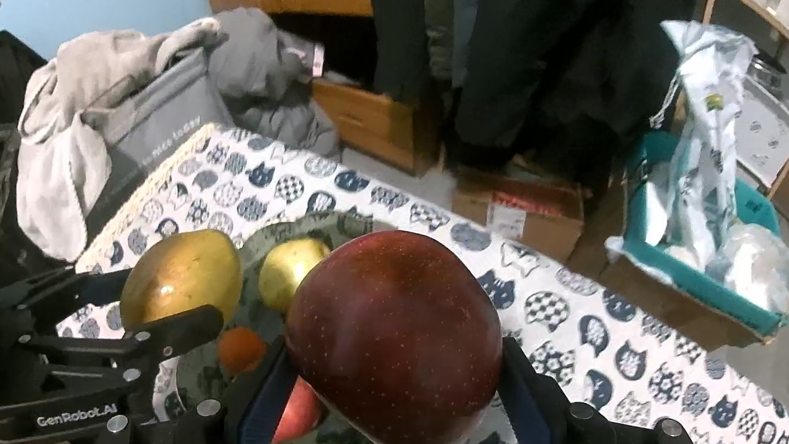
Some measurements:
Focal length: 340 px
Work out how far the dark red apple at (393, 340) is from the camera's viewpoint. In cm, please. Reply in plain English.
The dark red apple at (393, 340) appears at a camera distance of 8.6 cm.
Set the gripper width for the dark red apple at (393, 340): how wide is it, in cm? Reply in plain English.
Side to side, the width of the dark red apple at (393, 340) is about 6.0 cm.
